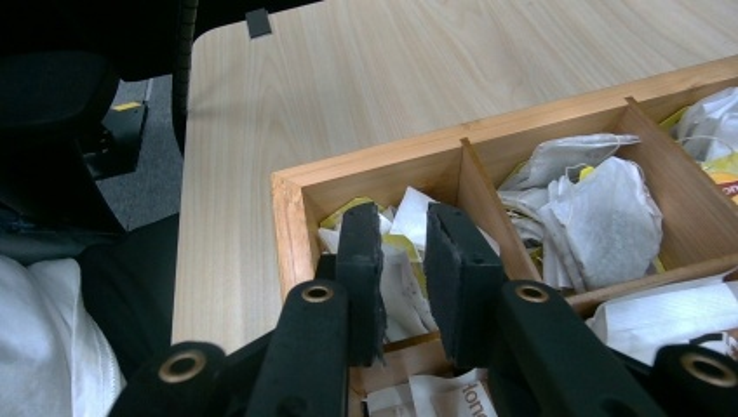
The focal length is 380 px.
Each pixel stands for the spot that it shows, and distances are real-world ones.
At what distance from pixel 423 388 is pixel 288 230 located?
0.252 ft

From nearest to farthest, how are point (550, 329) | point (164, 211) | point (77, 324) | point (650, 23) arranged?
1. point (550, 329)
2. point (77, 324)
3. point (650, 23)
4. point (164, 211)

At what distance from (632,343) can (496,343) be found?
6.8cm

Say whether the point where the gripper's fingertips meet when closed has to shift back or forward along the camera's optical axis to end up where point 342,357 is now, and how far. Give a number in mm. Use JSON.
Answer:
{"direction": "back", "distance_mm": 57}

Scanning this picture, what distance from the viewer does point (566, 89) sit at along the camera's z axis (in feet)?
0.862

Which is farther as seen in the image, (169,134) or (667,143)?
(169,134)

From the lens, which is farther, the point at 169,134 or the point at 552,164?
the point at 169,134

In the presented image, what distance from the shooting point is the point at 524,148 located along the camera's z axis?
0.516ft

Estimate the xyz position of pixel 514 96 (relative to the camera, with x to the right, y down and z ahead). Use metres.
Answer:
(0.103, -0.079, 0.265)

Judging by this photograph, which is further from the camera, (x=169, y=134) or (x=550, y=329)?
(x=169, y=134)

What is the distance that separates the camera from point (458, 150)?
15.1cm

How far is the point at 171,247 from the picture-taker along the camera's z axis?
294 millimetres

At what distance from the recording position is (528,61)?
28.3 centimetres

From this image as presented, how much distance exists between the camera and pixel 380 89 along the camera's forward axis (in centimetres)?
28.7

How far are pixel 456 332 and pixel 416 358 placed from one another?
1.22 inches

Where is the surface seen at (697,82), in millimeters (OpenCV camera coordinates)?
(133, -51, 152)

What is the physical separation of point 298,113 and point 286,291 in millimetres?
192

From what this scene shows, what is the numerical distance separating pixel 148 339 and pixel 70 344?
1.64 inches

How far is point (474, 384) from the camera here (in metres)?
0.132

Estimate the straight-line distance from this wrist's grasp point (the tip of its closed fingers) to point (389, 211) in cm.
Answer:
4.8

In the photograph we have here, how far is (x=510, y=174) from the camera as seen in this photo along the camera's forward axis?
0.168m

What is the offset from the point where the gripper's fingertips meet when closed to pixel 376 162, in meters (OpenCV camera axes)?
(-0.005, -0.025, 0.038)

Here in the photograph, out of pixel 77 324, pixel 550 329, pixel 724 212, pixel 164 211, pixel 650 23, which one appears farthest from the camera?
pixel 164 211

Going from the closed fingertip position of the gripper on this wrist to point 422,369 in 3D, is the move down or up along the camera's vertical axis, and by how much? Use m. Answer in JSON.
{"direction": "down", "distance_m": 0.051}

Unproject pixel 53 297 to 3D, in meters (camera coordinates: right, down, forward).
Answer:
(-0.210, 0.060, 0.250)

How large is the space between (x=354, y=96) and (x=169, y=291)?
0.196 m

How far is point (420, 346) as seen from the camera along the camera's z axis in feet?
0.306
